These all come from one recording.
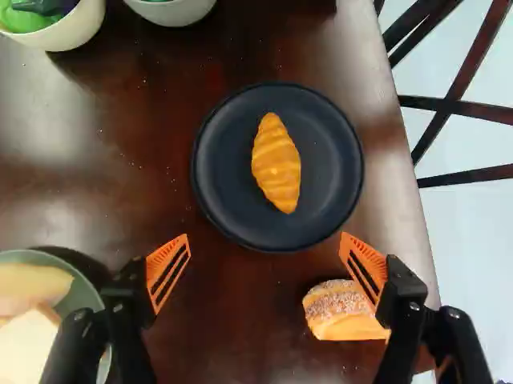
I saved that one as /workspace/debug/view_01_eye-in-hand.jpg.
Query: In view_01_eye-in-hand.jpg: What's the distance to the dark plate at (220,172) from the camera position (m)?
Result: Around 0.289 m.
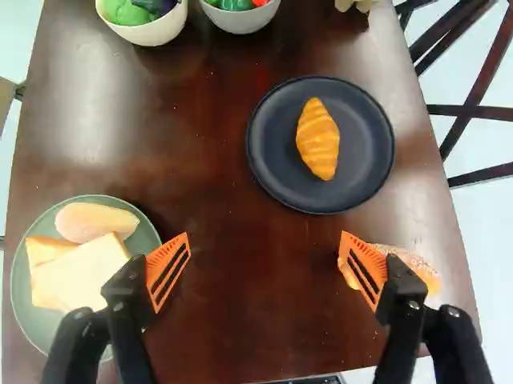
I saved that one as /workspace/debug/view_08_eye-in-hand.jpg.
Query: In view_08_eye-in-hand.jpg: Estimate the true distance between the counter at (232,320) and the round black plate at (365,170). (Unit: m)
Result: ~0.334 m
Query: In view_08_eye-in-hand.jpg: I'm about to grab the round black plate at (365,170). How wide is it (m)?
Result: Around 0.257 m, I'd say.
